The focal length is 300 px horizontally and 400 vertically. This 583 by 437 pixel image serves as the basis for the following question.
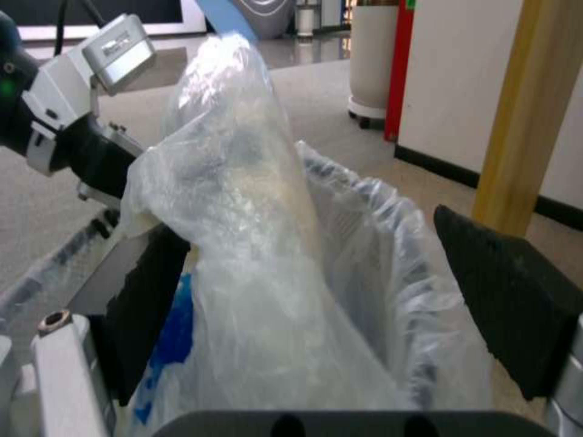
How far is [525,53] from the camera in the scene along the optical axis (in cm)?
39.7

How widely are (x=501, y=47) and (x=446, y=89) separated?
0.648ft

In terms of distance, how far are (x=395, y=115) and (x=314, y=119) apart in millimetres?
580

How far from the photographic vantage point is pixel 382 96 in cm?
164.5

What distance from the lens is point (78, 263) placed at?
224 mm

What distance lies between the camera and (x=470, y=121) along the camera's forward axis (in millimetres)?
1077

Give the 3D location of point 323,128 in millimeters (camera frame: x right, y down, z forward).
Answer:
(192, -413, 1778)

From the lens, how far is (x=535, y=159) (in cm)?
57.1

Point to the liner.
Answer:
(243, 243)

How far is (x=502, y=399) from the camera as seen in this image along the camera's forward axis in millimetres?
517

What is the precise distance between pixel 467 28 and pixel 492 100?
0.206 metres

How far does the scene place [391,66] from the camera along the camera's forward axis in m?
1.563

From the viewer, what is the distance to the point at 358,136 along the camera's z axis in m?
1.642

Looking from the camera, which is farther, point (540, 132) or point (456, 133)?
point (456, 133)

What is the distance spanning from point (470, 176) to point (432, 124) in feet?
0.701

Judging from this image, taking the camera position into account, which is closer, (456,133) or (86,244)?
(86,244)

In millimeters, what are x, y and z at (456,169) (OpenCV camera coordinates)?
(655, -149, 1161)

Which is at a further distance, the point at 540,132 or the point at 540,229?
the point at 540,229
